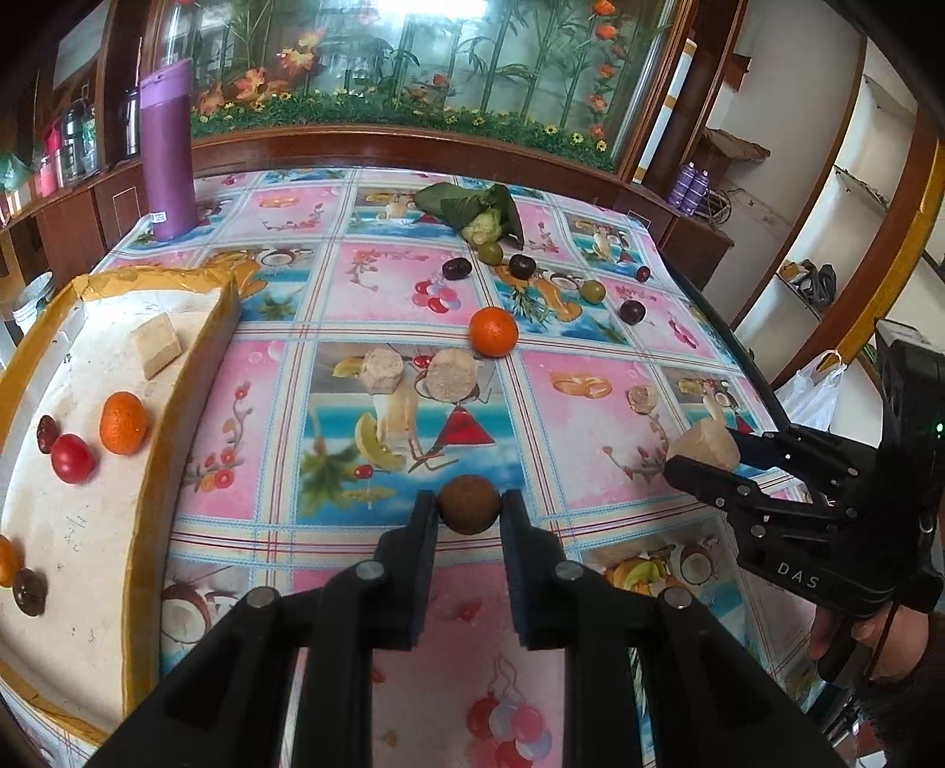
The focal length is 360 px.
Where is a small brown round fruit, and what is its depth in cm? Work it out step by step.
Position in the image: (467, 502)
Edge pixels: (452, 479), (485, 529)
Apparent size = sqrt((485 - 452)^2 + (529 - 479)^2) = 60 px
Physical size ≈ 2.0 cm
Distance = focal length * physical size / apparent size = 360 * 2.0 / 60 = 12.0 cm
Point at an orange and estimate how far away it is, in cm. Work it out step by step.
Position in the image: (494, 331)
Edge pixels: (493, 306), (493, 357)
Apparent size = 357 - 306 = 51 px
Physical size ≈ 3.5 cm
Distance = focal length * physical size / apparent size = 360 * 3.5 / 51 = 24.7 cm
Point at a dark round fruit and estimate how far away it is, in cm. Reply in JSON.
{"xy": [458, 267], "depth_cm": 30.1}
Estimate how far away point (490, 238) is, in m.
0.35
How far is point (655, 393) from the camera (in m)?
0.28
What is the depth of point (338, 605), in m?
0.07
